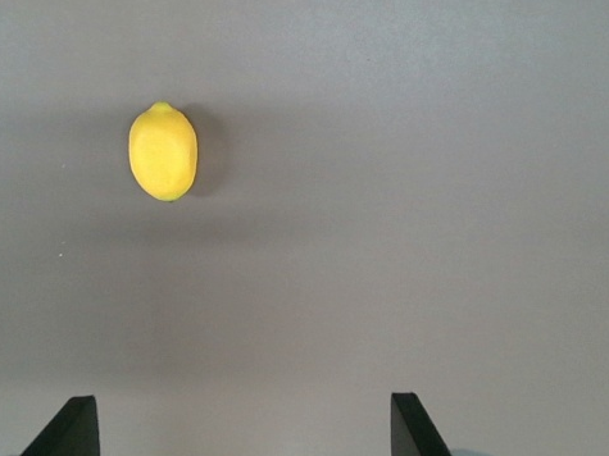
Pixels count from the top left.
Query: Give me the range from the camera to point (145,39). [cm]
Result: about 45.4 centimeters
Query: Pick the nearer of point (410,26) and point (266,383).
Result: point (410,26)
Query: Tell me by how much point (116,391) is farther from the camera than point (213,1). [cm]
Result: about 12.6 centimeters
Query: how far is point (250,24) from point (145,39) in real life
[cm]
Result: about 10.0 centimeters
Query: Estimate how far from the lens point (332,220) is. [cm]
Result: about 51.0 centimeters
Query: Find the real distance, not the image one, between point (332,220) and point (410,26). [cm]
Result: about 19.8 centimeters
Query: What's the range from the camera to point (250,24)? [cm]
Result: about 45.1 centimeters
